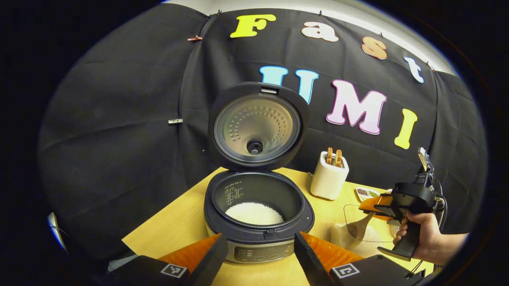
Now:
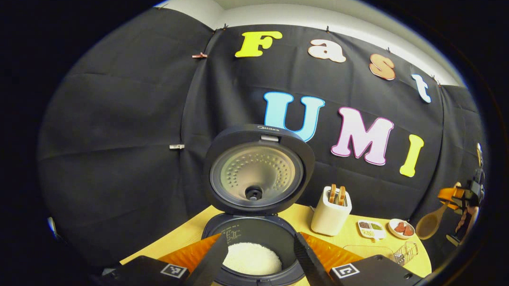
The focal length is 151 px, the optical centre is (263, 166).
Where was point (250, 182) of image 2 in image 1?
[251, 135]
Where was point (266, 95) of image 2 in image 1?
[261, 69]
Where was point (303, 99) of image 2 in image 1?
[297, 72]
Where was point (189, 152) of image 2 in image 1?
[187, 126]
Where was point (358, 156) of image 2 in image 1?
[352, 124]
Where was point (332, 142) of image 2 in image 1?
[327, 111]
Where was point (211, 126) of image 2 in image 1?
[208, 100]
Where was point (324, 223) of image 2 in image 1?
[323, 186]
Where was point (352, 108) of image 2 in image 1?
[345, 81]
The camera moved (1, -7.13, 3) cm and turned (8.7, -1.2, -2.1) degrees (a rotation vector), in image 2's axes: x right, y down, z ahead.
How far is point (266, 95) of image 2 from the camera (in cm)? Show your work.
Match in image 1: (261, 69)
Lens distortion: too large to triangulate
Depth by eye: about 77.1 cm
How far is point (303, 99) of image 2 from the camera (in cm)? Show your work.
Match in image 1: (297, 72)
Lens distortion: too large to triangulate
Depth by eye: about 73.4 cm
